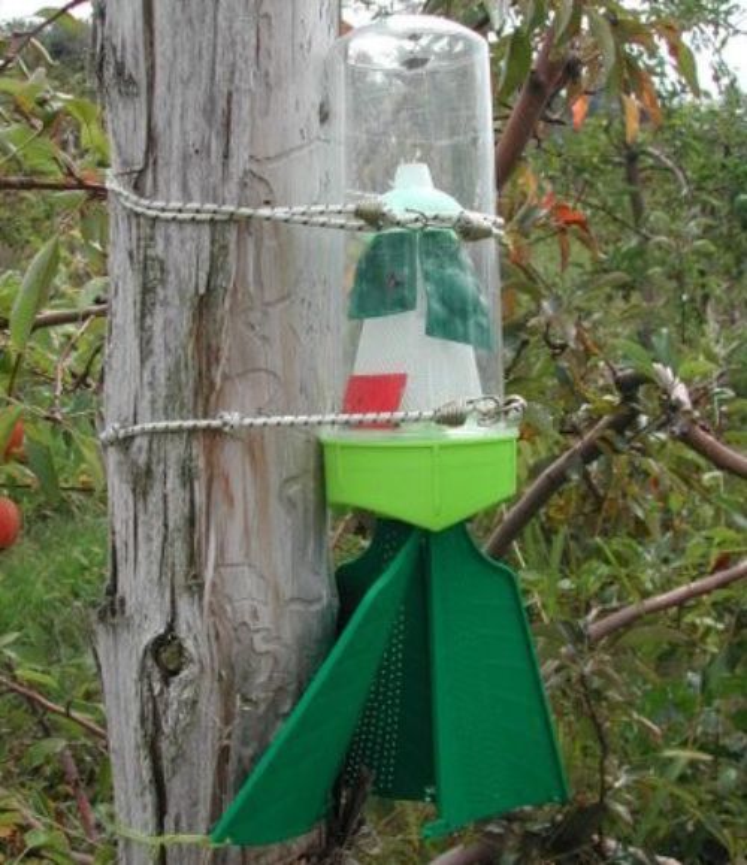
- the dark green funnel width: 6.4 in
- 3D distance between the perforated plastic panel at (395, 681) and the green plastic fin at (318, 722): 2.8 in
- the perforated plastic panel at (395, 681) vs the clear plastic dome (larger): the clear plastic dome
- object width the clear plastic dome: 2.9 in
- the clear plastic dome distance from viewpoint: 39.2 in
